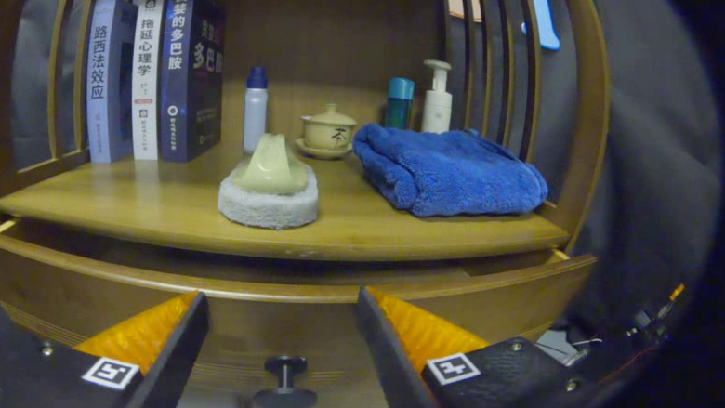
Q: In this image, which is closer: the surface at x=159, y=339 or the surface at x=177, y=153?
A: That's the surface at x=159, y=339.
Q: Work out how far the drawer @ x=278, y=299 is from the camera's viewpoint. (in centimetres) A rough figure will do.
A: Maybe 14 cm.
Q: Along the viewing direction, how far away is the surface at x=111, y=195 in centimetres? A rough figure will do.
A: It's about 19 cm away.
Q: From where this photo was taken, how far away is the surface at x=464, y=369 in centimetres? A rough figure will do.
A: 7 cm.
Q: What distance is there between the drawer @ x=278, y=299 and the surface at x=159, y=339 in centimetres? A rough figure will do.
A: Looks like 6 cm.
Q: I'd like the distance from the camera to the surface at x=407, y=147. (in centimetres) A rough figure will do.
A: Roughly 28 cm.
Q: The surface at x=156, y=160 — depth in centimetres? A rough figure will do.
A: That's 30 cm.
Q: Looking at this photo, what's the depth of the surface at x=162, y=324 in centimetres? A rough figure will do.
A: It's 9 cm away.
